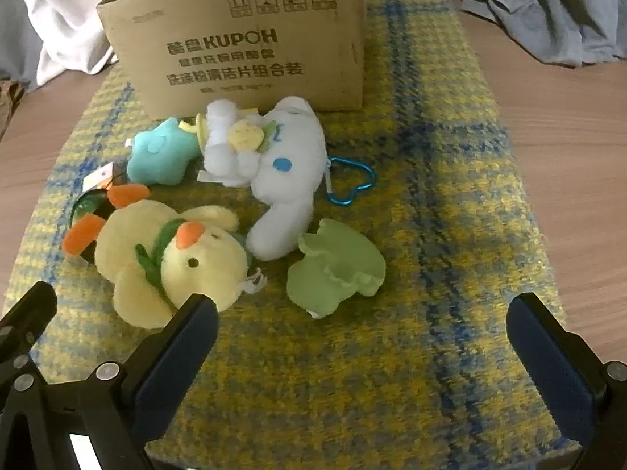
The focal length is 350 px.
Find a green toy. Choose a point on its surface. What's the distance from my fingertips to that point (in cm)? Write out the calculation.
Where the fingertips would meet: at (365, 292), depth ~ 12.9 cm
Green toy: at (342, 262), depth ~ 20.4 cm
Ahead = object depth - fingertip depth = 20.4 - 12.9 = 7.5 cm
Right of the fingertips ~ -1.3 cm
Down from the fingertips ~ 0.3 cm
Distance = sqrt(ahead**2 + right**2 + down**2) = sqrt(7.5**2 + (-1.3)**2 + 0.3**2) = 7.6 cm
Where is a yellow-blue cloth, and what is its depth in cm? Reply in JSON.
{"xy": [408, 386], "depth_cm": 18.8}
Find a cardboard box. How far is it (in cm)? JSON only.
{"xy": [257, 19], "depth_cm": 23.6}
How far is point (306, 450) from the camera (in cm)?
16.6
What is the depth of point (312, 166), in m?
0.24
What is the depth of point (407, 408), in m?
0.18
